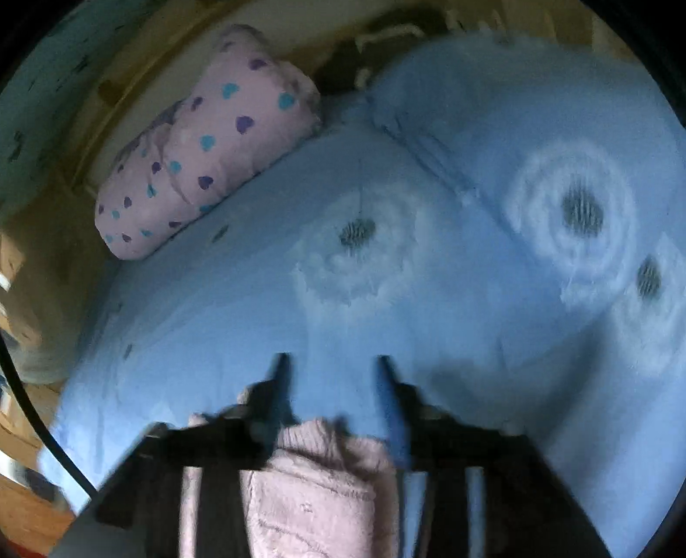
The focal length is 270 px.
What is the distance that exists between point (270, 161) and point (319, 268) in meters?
0.427

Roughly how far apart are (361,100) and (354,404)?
0.615m

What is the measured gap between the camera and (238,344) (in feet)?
0.936

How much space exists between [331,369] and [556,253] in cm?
19.9

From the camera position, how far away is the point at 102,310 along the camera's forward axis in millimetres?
841

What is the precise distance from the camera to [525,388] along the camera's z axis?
130mm

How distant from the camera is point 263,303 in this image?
1.007ft

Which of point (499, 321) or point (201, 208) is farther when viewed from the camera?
point (201, 208)

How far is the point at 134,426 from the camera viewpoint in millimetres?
296

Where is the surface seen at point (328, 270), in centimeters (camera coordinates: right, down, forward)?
(-1.5, -0.9, 28.4)

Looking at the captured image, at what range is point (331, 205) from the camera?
1.176ft

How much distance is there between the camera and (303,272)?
0.303m

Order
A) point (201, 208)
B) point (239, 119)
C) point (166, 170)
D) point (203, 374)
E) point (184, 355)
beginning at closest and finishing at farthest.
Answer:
point (203, 374), point (184, 355), point (239, 119), point (166, 170), point (201, 208)

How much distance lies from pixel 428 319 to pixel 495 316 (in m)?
0.052

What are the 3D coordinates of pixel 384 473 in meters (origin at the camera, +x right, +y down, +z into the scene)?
(0.028, 0.125, 0.139)

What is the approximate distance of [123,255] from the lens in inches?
28.47

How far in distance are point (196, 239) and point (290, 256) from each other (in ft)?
1.279

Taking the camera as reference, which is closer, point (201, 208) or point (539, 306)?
point (539, 306)

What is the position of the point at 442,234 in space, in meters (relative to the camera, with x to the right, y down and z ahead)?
(0.091, -0.041, 0.230)

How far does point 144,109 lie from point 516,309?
1446 mm

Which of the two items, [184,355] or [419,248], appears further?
[184,355]

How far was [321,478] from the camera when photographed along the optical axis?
14.8cm

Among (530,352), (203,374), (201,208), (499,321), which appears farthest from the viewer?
(201,208)
